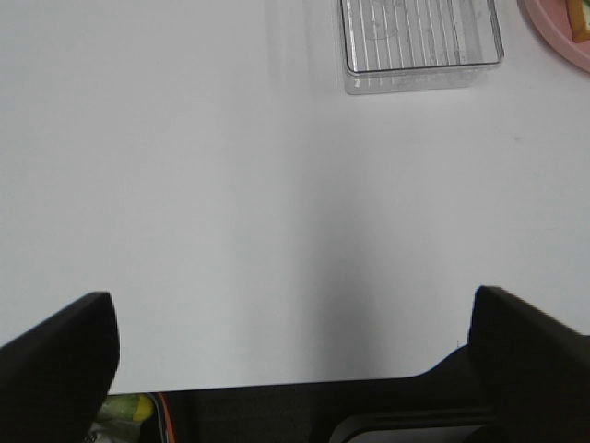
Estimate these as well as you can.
To line the gripper up with the bread slice, it should move 272 mm to the right and 80 mm up.
The picture puts the bread slice at a depth of 421 mm.
